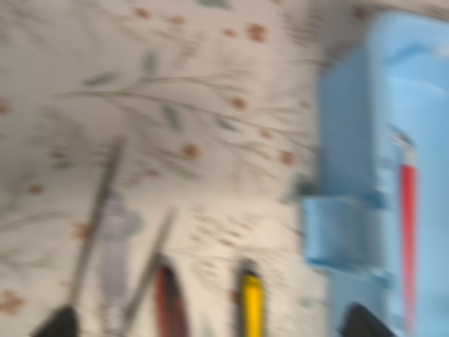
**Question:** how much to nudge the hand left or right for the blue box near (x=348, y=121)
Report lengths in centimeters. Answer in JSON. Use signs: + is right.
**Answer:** {"right_cm": 9.9}

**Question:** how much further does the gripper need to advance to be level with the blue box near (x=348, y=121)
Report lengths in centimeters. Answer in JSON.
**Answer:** {"result_cm": 13.1}

